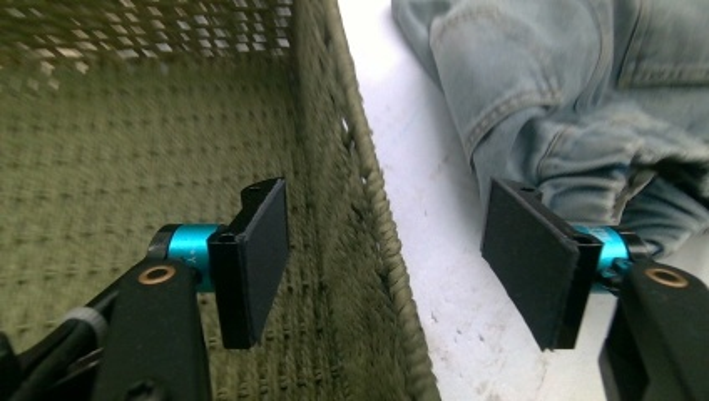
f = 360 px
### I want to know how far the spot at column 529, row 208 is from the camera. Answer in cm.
roughly 8.7 cm

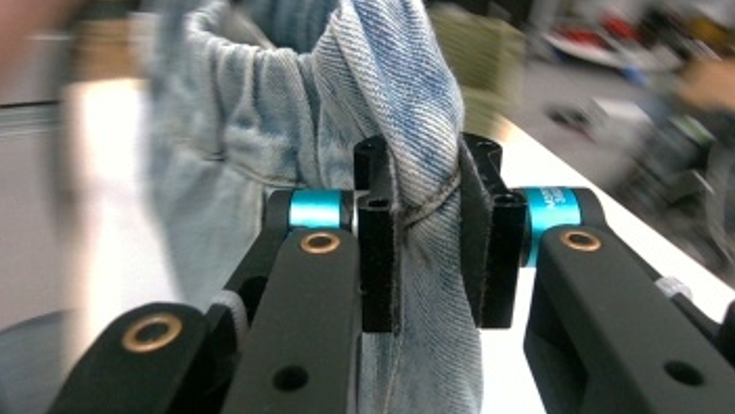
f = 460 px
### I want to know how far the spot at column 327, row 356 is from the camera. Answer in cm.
roughly 5.4 cm

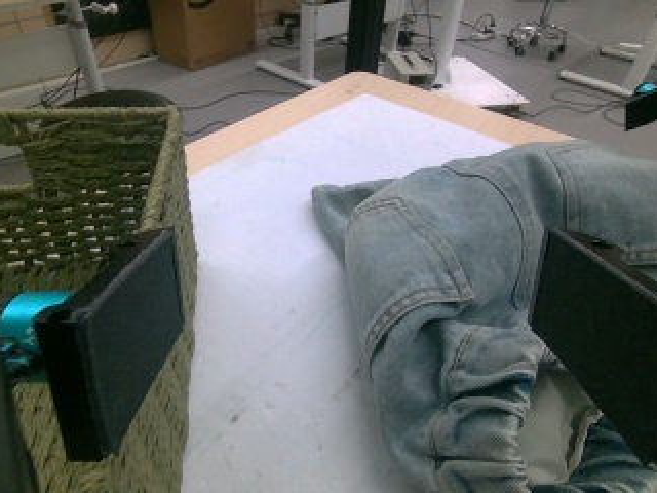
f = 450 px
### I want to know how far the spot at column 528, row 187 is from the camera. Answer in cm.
roughly 28.1 cm

